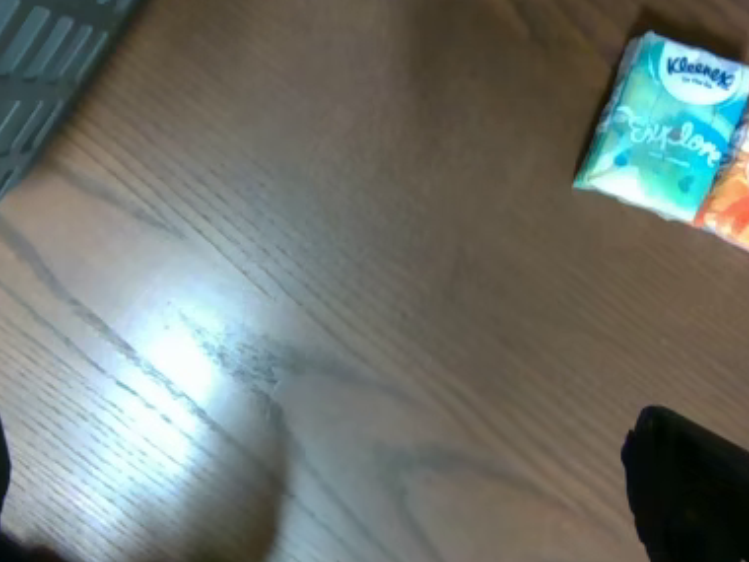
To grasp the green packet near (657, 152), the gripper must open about 55 mm.
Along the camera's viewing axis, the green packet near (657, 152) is 284 mm out.
